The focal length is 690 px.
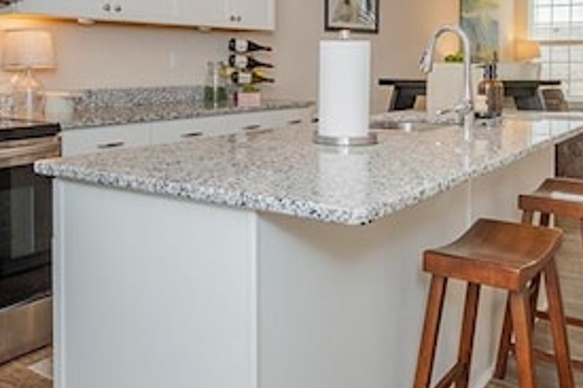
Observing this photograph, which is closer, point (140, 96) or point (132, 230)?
point (132, 230)

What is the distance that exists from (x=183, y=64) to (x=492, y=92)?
6.77 ft

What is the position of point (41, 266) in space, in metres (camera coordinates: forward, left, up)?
(2.87, 1.04, -0.29)

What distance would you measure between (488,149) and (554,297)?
437 millimetres

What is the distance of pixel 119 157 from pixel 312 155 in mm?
504

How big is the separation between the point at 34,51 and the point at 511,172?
2.18 meters

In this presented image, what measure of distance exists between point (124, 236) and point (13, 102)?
1964 mm

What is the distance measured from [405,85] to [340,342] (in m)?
4.48

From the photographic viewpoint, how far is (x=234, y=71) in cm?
454

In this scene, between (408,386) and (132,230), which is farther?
(408,386)

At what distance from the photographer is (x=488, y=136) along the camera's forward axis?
2387 millimetres

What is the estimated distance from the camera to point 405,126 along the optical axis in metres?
2.65

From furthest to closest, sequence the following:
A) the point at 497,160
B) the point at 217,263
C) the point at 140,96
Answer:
the point at 140,96, the point at 497,160, the point at 217,263

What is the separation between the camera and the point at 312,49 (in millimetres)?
5401

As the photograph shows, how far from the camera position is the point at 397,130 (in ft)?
8.33

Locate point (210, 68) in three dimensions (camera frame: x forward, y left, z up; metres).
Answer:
(4.50, 0.54, 0.83)

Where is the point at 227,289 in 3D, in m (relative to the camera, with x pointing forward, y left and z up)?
(1.44, 0.13, -0.19)

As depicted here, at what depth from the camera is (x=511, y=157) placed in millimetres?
1925

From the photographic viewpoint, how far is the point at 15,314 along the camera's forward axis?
2.77 m

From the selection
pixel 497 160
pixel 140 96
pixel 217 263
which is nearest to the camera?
pixel 217 263

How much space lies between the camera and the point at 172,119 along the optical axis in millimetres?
3466

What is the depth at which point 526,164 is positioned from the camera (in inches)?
124

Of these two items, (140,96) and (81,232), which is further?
(140,96)
